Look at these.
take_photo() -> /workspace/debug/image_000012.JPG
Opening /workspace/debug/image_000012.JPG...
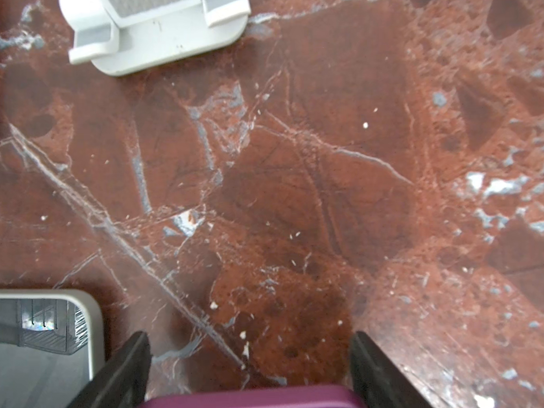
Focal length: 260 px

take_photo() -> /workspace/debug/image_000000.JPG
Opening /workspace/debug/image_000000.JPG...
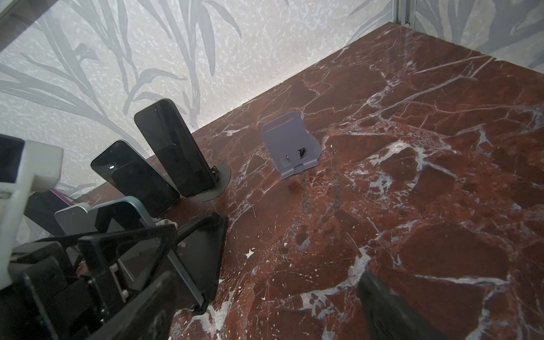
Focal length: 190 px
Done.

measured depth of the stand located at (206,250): 29 centimeters.
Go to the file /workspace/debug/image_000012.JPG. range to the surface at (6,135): 11 centimeters.
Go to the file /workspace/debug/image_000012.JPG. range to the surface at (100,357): 10 centimeters.
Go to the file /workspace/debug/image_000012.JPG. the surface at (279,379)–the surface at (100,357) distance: 7 centimeters.
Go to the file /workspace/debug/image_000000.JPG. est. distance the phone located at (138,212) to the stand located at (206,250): 14 centimeters.
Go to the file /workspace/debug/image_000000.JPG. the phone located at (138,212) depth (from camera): 18 centimeters.
